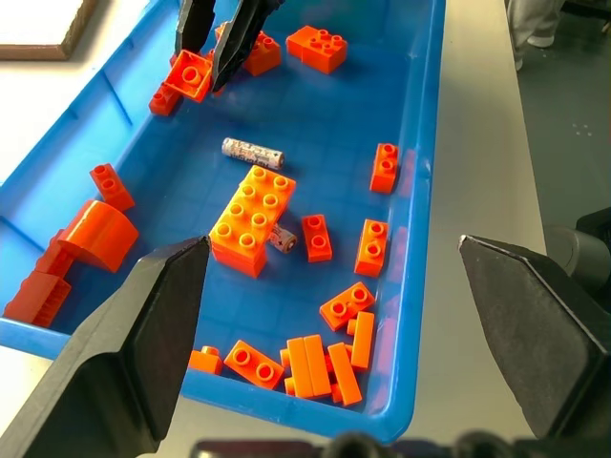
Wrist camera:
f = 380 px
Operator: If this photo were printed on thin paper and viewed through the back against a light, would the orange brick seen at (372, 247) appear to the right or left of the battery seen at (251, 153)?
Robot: left
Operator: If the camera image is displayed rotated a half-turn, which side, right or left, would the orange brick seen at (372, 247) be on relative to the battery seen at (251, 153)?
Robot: left
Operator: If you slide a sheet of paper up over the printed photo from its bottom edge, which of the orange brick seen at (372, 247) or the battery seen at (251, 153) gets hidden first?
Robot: the orange brick
